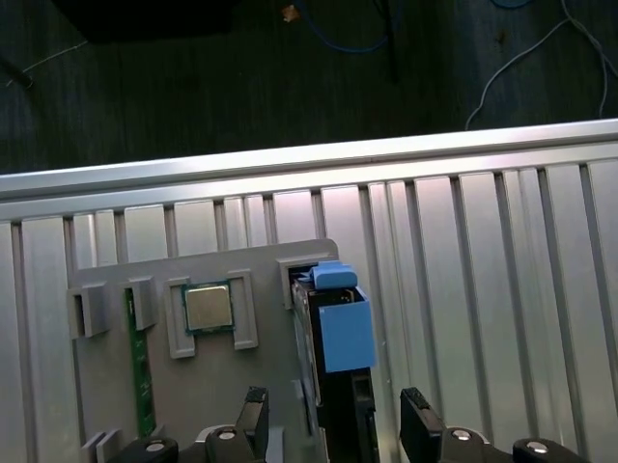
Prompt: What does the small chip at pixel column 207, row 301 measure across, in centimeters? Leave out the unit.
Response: 3

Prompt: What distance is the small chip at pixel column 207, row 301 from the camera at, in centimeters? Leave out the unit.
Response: 28

